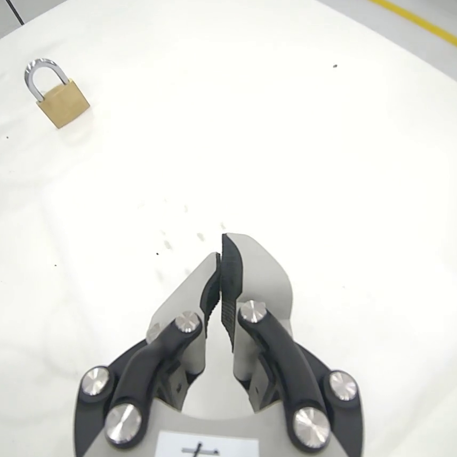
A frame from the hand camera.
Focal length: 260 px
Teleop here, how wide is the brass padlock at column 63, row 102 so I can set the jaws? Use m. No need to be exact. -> Something like 0.04m.
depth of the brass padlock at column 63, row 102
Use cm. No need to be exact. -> I'd say 26cm.
